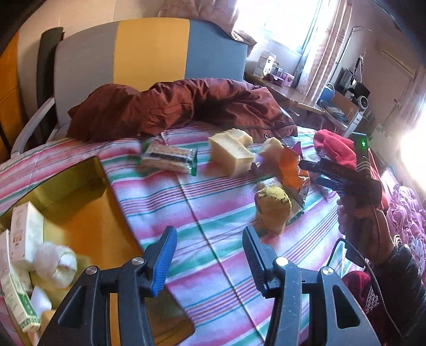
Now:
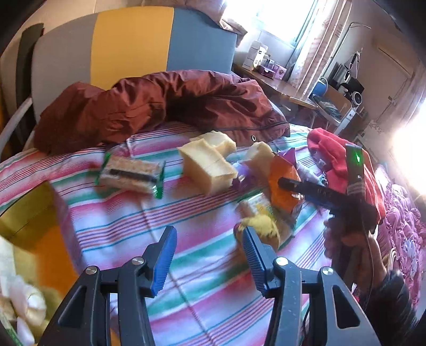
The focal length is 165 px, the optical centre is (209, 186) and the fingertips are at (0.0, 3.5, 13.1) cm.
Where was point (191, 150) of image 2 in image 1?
[218, 140]
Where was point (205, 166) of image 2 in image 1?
[230, 151]
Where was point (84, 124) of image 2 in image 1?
[128, 116]
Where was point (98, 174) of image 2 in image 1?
[139, 157]
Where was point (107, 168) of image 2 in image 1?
[148, 152]
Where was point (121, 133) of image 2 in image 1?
[157, 126]
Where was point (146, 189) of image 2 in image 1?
[183, 168]
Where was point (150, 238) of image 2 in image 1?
[187, 206]
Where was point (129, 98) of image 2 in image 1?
[166, 97]
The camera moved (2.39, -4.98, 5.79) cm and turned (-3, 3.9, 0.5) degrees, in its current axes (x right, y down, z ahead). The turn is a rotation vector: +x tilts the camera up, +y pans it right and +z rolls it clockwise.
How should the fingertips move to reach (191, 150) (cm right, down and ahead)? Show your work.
In image 1: (218, 140)
Lens distortion: too large to triangulate
Depth ≈ 23.4 cm
Right of the camera ≈ -2.7 cm
Down from the camera ≈ -5.2 cm
Offset = (right, down, depth) − fingertips = (-2.7, -5.2, 23.4) − (0.0, 3.5, 13.1) = (-2.7, -8.7, 10.3) cm
Between the fingers? no
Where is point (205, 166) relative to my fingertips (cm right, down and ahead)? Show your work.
In image 1: (230, 151)
Lens distortion: small
Corrected for the turn = (230, 151) rotated by (3, -3.9, -0.5) degrees = (219, 142)
Disparity in y = 142 − 166 = -24 px
Pixels from centre = 142 − 186 = -44 px
Depth = (focal length × move down − pixels from centre × move ahead) ÷ disparity = (165 × (-4.98) − (-44) × 5.79) ÷ (-24) = (-821.7 − (-254.76)) ÷ (-24) = -566.94 ÷ (-24) = 23.6 cm
Right of the camera = (x − centre x) × depth ÷ focal length = (205 − 209) × 23.6 ÷ 165 = -0.6 cm
Down from the camera = (y − centre y) × depth ÷ focal length = (166 − 186) × 23.6 ÷ 165 = -2.9 cm
Offset = (right, down, depth) − fingertips = (-0.6, -2.9, 23.6) − (0.0, 3.5, 13.1) = (-0.6, -6.4, 10.5) cm
Between the fingers? no
